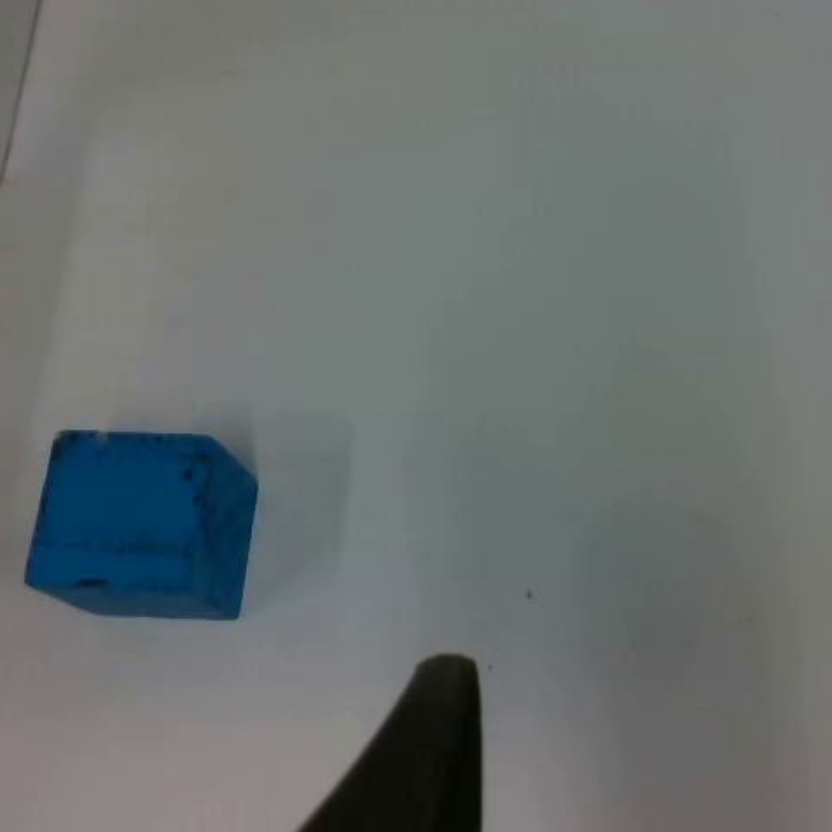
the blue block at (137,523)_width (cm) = 6.8
